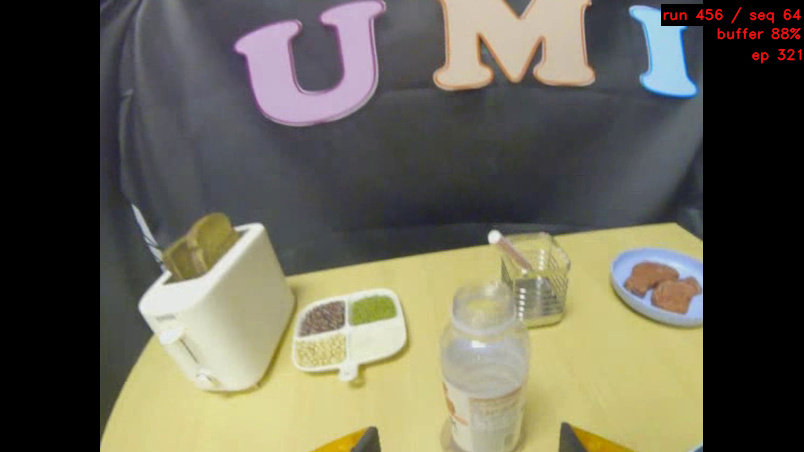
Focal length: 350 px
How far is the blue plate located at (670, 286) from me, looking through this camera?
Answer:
0.401 m
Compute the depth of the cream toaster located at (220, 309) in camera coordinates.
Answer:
0.341 m
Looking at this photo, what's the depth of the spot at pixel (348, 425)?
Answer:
0.306 m
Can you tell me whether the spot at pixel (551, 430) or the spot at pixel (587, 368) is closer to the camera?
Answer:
the spot at pixel (551, 430)
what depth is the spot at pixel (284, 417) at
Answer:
0.329 m
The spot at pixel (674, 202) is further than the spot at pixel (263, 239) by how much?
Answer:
0.225 m
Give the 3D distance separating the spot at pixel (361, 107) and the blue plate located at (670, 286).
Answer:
0.637 m
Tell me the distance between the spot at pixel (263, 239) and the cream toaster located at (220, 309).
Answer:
0.148 m
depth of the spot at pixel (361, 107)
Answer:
0.648 m
